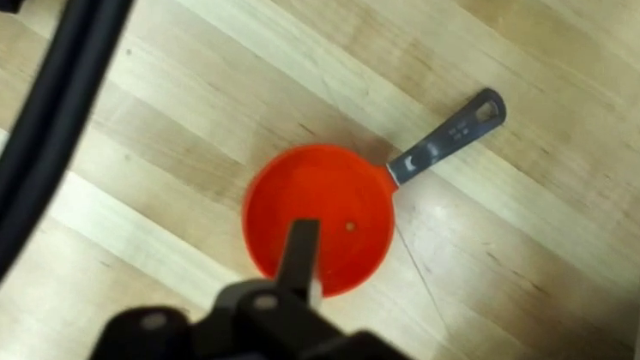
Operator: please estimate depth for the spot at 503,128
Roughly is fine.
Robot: 33 cm
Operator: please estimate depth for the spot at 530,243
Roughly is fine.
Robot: 34 cm
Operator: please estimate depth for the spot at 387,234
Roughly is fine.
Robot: 31 cm
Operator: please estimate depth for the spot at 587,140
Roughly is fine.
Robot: 33 cm
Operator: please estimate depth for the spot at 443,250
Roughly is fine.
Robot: 34 cm
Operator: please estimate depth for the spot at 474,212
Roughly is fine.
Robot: 34 cm
